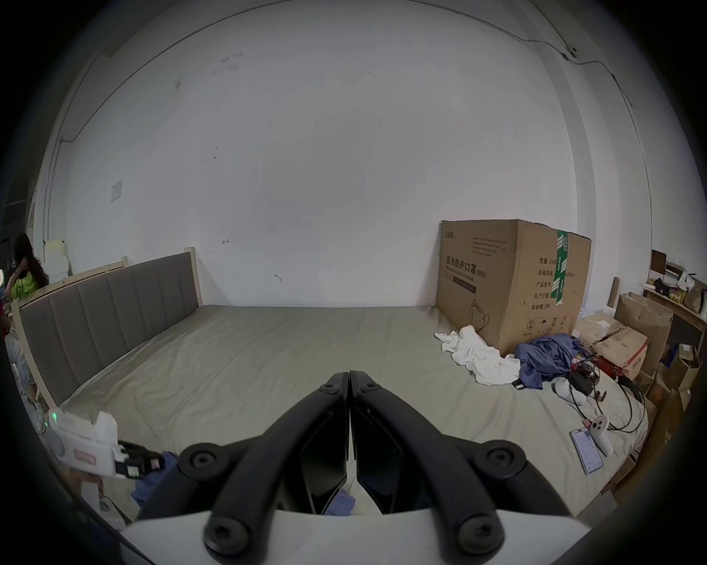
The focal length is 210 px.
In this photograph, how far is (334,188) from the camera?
102.9 centimetres

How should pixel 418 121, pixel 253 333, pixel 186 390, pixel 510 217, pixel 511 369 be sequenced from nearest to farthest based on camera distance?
pixel 186 390 → pixel 511 369 → pixel 253 333 → pixel 418 121 → pixel 510 217

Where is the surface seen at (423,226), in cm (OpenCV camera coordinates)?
(38.1, -30.9, 107.9)

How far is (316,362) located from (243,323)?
19.54 inches

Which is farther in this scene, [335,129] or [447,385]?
[335,129]

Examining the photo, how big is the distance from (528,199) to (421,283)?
960 millimetres

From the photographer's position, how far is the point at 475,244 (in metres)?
0.75

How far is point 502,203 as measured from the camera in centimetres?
102.3

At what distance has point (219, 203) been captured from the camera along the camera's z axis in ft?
3.39

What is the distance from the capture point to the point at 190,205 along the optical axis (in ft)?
3.36

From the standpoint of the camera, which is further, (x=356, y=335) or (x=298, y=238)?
(x=298, y=238)

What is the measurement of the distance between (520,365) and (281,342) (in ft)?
2.81

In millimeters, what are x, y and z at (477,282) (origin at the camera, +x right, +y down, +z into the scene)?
(493, -1, 745)

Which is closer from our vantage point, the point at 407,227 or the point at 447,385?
the point at 447,385

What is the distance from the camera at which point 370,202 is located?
1.05 meters

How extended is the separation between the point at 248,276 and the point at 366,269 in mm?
695

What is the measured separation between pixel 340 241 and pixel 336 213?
0.15 meters

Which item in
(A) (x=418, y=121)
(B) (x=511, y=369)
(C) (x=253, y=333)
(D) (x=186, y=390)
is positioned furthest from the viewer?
(A) (x=418, y=121)

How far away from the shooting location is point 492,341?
61.8 cm

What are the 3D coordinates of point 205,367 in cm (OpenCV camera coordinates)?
(-50.3, 28.8, 55.9)

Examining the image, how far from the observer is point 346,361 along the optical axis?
66.7 cm

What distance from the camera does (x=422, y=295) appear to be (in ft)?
3.87

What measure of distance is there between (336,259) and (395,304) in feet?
1.38
